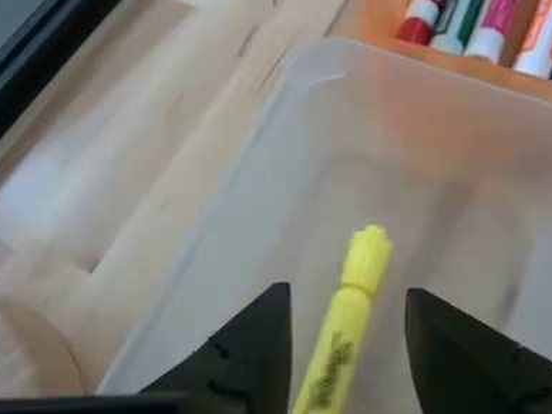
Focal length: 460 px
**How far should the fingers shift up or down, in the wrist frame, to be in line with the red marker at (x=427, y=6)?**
Up by 0.082 m

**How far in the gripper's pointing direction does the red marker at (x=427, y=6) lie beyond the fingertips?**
0.173 m

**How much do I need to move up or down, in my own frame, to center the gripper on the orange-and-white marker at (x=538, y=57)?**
Up by 0.057 m

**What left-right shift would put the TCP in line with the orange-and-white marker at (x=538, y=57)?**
Right by 0.100 m

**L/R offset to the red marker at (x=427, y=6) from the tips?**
Right by 0.050 m

